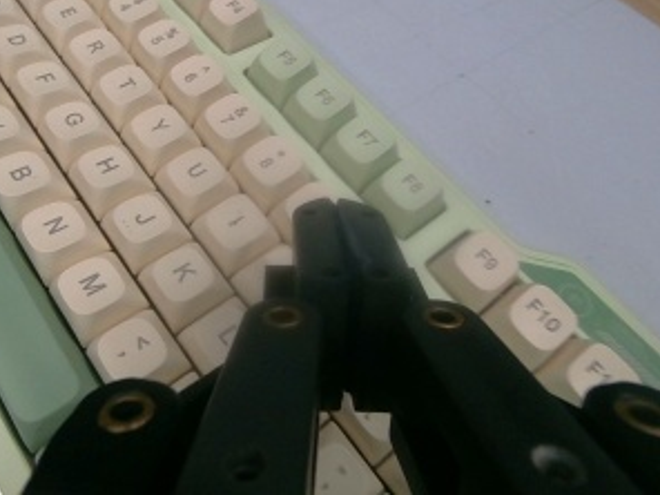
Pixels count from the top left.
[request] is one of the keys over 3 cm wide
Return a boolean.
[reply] False
